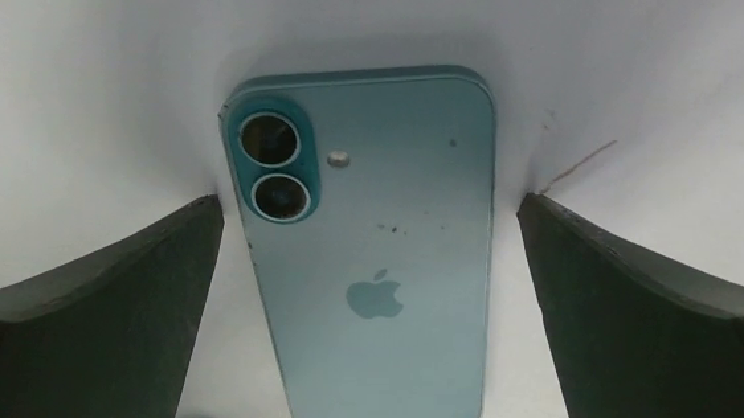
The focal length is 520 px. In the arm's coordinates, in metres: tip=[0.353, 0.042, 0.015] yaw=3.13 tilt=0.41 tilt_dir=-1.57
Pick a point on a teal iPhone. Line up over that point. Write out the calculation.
Teal iPhone: at (364, 294)
Spot straight below the gripper: (368, 200)
Error right in the image ≈ -0.003 m
Error up in the image ≈ -0.038 m
Image right, in the arm's axes = (cos(yaw), sin(yaw)) = (cos(3.13), sin(3.13)) = (-1.000, 0.012)
Image up, in the arm's axes = (-sin(yaw), cos(yaw)) = (-0.012, -1.000)
Move = error right × image right + error up × image up = -0.003 × (-1.000, 0.012) + (-0.038) × (-0.012, -1.000) = (0.003, 0.038) m
New position = tip + move = (0.353, 0.042) + (0.003, 0.038) = (0.356, 0.080) m
Distance to move = √(0.003² + 0.038²) = 0.038 m
Already lined up (within 0.02 m)? 0.038 ≥ 0.02, so no
